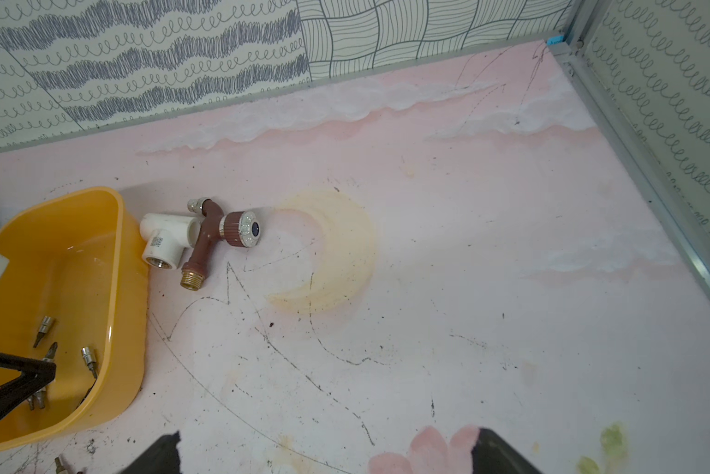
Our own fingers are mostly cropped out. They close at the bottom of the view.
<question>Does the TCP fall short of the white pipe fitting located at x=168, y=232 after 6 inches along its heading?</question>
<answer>Yes</answer>
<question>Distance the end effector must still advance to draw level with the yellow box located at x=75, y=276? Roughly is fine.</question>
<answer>0.28 metres from the fingertips.</answer>
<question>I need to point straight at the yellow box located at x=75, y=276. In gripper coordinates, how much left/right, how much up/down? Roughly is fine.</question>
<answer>The alignment correction needed for the yellow box located at x=75, y=276 in the gripper frame is 0.31 metres to the left and 0.09 metres down.</answer>
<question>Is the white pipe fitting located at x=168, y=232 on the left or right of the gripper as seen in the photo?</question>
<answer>left</answer>
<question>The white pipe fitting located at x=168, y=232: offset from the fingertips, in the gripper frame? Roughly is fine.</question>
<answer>You'd move 0.18 metres to the left, 0.03 metres down and 0.27 metres forward.</answer>
